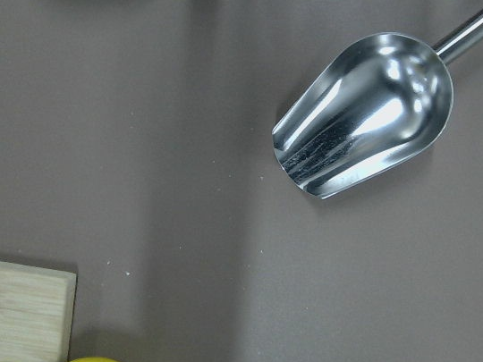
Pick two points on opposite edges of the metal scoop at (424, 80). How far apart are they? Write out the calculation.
True size ≈ 7.9 cm
Opposite edges: (378, 34), (452, 108)
Size in the image = √((452 - 378)² + (108 - 34)²) = 105 px
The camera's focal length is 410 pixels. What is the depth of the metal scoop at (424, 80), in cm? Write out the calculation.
Distance = focal length · true size / size in the image = 410 · 7.9 / 105 = 30.8 cm
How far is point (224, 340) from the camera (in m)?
0.357
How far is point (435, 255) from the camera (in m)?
0.350
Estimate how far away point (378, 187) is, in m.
0.352
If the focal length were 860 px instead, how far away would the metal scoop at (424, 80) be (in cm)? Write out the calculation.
Distance = focal length · true size / size in the image = 860 · 7.9 / 105 = 64.7 cm
